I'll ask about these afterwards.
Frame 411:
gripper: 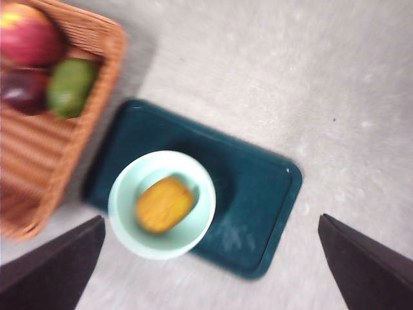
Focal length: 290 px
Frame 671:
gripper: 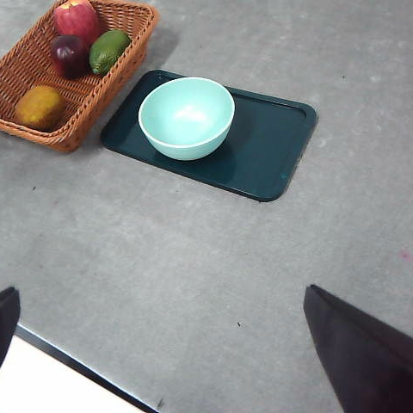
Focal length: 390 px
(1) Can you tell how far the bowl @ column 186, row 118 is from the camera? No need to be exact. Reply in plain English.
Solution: I'd say 53 centimetres.
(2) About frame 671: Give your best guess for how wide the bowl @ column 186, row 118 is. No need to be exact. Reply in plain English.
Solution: Somewhere near 12 centimetres.
